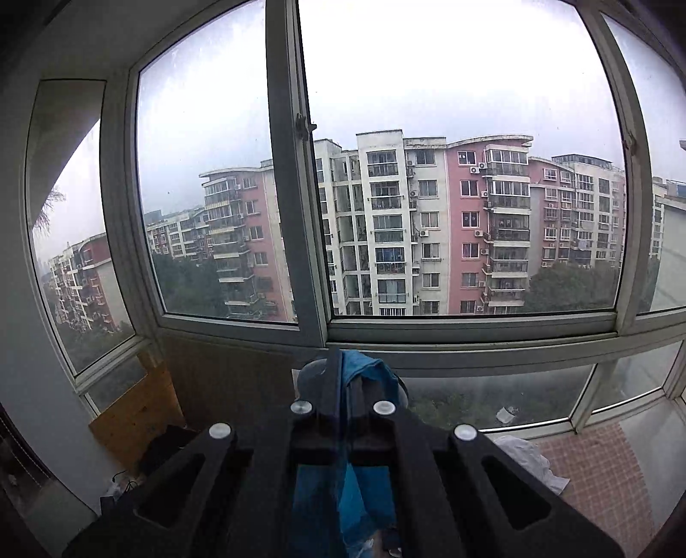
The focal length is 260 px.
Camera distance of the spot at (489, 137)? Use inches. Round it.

17 inches.

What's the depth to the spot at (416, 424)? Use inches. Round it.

3 inches.

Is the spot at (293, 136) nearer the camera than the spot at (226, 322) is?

Yes.

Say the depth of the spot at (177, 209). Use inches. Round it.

25 inches.

